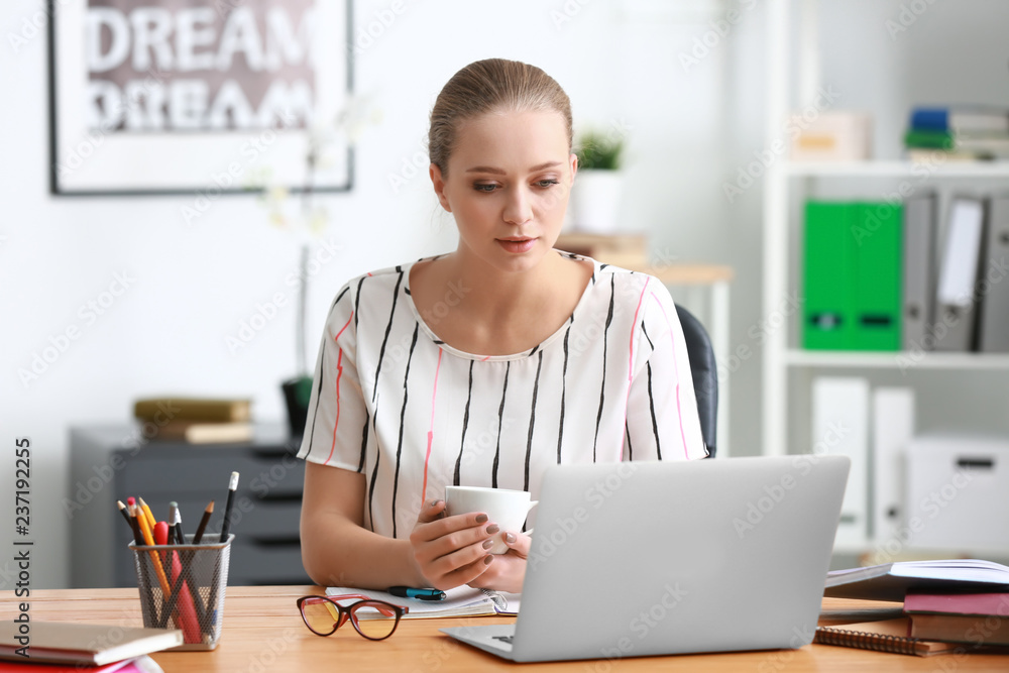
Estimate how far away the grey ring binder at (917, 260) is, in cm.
537.6
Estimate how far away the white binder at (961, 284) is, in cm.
535.7
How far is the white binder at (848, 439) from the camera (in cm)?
544.5
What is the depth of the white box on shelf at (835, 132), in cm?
544.5
